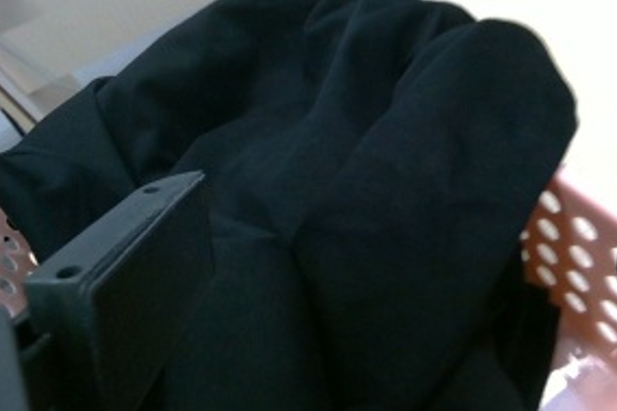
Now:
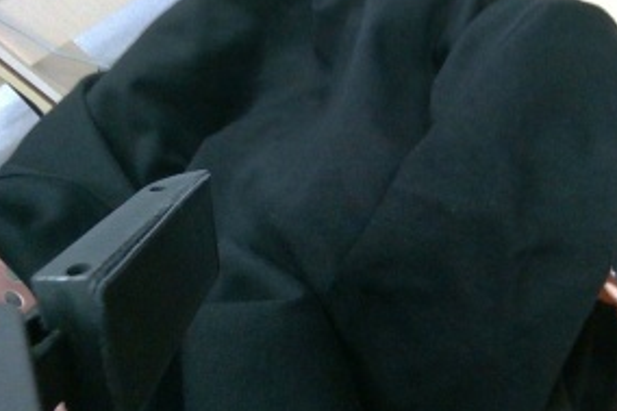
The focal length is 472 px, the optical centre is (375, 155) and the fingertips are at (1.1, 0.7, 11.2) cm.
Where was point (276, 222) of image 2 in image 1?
[256, 194]
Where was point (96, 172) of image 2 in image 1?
[98, 158]
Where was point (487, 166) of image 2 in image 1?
[429, 135]
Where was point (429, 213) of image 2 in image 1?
[380, 170]
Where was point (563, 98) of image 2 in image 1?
[494, 92]
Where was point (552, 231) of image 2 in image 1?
[479, 190]
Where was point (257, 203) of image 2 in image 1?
[241, 185]
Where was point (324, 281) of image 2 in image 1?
[291, 230]
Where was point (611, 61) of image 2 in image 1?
[534, 68]
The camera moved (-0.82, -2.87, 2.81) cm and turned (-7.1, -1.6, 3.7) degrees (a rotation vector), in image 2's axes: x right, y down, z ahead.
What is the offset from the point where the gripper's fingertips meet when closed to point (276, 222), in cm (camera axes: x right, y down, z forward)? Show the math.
Match in image 1: (256, 194)
Lens distortion: small
Corrected for the turn = (256, 194) rotated by (7.1, 1.6, -3.7) degrees = (271, 142)
Disparity in y = 142 - 222 = -80 px
Pixels from centre = 142 - 155 = -13 px
Depth = (focal length * move down - pixels from centre * move ahead) / disparity = (472 * (-2.87) - (-13) * 2.81) / (-80) = (-1354.64 - (-36.53)) / (-80) = -1318.11 / (-80) = 16.5 cm
Right of the camera = (x - centre x) * depth / focal length = (276 - 375) * 16.5 / 472 = -3.5 cm
Down from the camera = (y - centre y) * depth / focal length = (222 - 155) * 16.5 / 472 = 2.3 cm
Offset = (right, down, depth) - fingertips = (-3.5, 2.3, 16.5) - (1.1, 0.7, 11.2) = (-4.6, 1.6, 5.3) cm
Would closing now pinch that exact spot? no
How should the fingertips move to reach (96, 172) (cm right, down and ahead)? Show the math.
Match in image 1: (98, 158)
Lens distortion: small
Corrected for the turn = (98, 158) rotated by (7.1, 1.6, -3.7) degrees = (113, 117)
Disparity in y = 117 - 172 = -55 px
Pixels from centre = 117 - 155 = -38 px
Depth = (focal length * move down - pixels from centre * move ahead) / disparity = (472 * (-2.87) - (-38) * 2.81) / (-55) = (-1354.64 - (-106.78)) / (-55) = -1247.86 / (-55) = 22.7 cm
Right of the camera = (x - centre x) * depth / focal length = (96 - 375) * 22.7 / 472 = -13.4 cm
Down from the camera = (y - centre y) * depth / focal length = (172 - 155) * 22.7 / 472 = 0.8 cm
Offset = (right, down, depth) - fingertips = (-13.4, 0.8, 22.7) - (1.1, 0.7, 11.2) = (-14.5, 0.1, 11.5) cm
Would closing now pinch that exact spot? no
